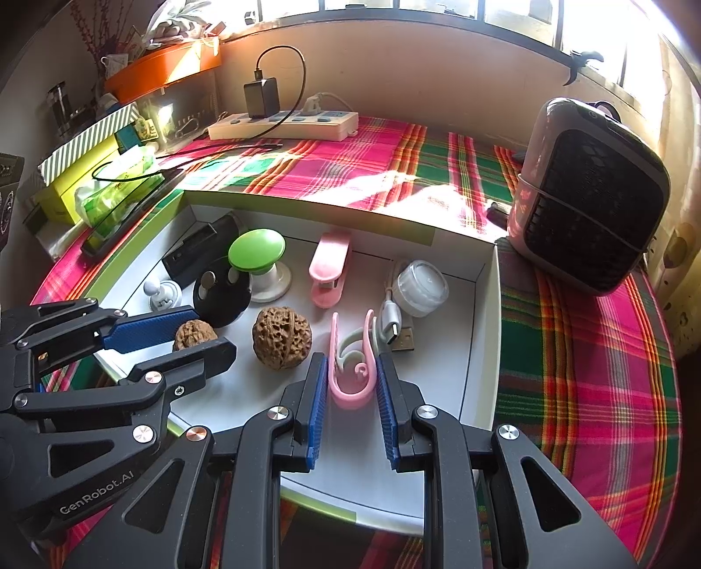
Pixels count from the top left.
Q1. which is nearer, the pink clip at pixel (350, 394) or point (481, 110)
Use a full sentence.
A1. Weighing the pink clip at pixel (350, 394) against point (481, 110) for camera distance, the nearer is the pink clip at pixel (350, 394).

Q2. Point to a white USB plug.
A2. (394, 326)

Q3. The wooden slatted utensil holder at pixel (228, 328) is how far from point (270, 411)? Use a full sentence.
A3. This photo doesn't show any wooden slatted utensil holder.

